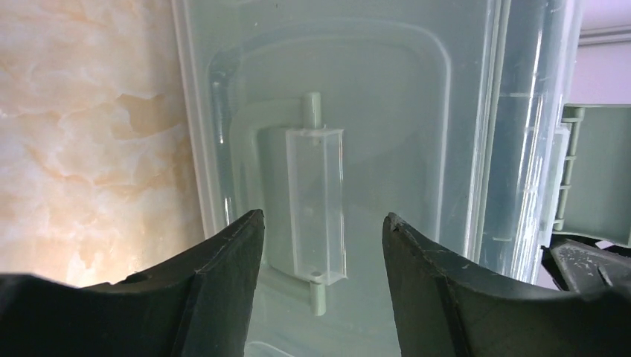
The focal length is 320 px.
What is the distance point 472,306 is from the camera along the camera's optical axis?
2.45 inches

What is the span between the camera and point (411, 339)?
0.332 feet

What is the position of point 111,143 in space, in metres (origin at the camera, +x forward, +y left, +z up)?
(0.210, 0.138, 0.023)

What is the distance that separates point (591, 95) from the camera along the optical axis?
0.727 metres

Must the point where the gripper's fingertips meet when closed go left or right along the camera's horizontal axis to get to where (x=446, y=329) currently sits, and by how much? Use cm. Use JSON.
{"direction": "right", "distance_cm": 2.9}

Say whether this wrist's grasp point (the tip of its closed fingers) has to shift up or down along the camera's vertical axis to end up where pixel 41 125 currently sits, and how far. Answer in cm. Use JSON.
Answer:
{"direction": "up", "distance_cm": 5.0}

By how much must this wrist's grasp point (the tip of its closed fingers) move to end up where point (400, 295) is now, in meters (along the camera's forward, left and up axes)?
(-0.034, -0.029, -0.023)

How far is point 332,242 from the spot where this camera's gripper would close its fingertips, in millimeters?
28

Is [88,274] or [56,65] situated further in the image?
[88,274]

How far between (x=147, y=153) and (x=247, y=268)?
15.6cm

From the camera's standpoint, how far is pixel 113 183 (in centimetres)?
21.4

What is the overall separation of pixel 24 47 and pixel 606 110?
1.136ft

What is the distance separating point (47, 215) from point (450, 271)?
225 millimetres

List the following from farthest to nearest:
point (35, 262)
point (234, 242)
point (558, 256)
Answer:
point (558, 256)
point (35, 262)
point (234, 242)

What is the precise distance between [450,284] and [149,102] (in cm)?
22.6

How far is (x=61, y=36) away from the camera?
0.182 meters

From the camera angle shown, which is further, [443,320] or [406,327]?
[406,327]

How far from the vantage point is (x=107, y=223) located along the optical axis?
21.5 cm

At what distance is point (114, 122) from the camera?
20.9 centimetres

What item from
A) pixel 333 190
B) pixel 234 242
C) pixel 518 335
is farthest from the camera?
pixel 333 190

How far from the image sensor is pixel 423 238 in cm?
10.9

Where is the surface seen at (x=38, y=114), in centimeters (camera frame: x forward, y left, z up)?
(18.0, 16.0, 3.6)

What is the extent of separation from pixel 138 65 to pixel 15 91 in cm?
6.6

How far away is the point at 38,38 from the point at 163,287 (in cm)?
19.6

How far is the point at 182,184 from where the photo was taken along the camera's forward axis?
9.89 inches

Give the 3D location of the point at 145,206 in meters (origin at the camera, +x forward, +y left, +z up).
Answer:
(0.232, 0.127, -0.020)
